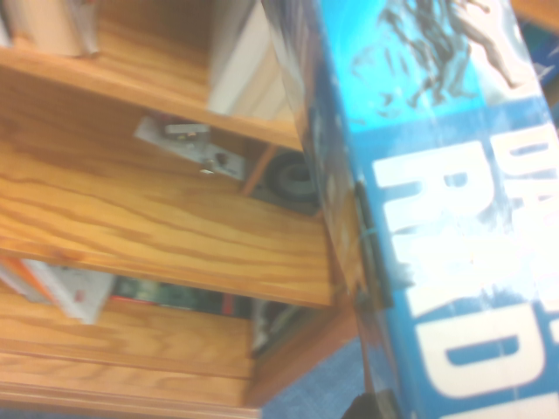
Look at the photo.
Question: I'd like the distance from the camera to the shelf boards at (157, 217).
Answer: From the viewpoint of this photo, the shelf boards at (157, 217) is 74.7 cm away.

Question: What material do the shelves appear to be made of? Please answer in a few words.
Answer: Wood with visible grain.

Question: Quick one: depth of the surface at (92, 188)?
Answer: Relative to the camera, the surface at (92, 188) sits at a depth of 72.8 cm.

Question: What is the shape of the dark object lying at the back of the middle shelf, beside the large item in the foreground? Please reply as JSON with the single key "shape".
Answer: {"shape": "round"}

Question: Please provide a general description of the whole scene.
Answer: The photo shows a piece of furniture with several tiers, seen at a tilt and somewhat blurred, with various items stored on it. A large, mostly blue object with bold white lettering fills much of the right side of the view. A patch of blue floor is visible near the bottom.

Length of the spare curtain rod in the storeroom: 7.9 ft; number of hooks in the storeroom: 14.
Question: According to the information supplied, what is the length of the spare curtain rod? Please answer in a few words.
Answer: 7.9 ft.

